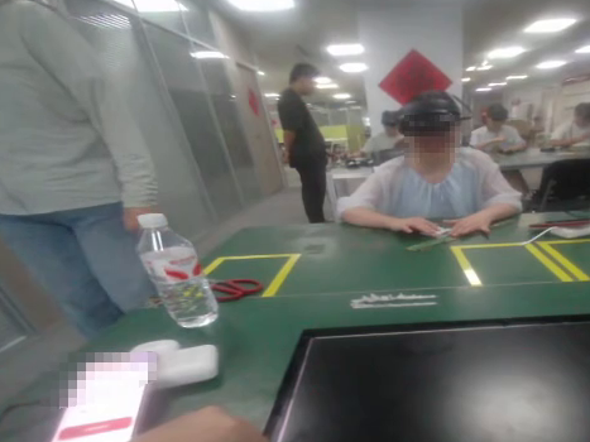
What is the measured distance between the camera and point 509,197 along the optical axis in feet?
3.619

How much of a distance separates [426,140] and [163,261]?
899 millimetres

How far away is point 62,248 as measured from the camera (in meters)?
1.323

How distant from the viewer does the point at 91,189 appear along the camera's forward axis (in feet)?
3.939

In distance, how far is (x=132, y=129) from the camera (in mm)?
1258

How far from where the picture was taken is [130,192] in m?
1.200

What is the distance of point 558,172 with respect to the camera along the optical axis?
2.097 metres

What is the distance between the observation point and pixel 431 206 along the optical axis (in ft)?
4.122

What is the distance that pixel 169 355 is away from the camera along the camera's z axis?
1.682 ft

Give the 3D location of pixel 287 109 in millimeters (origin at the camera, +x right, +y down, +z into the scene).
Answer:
(-7, -915, 2873)

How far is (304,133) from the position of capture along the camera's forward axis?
9.846 feet

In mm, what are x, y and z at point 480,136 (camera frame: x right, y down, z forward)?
(1769, -1105, 3783)

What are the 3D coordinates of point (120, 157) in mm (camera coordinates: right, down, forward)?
(-413, -194, 1223)
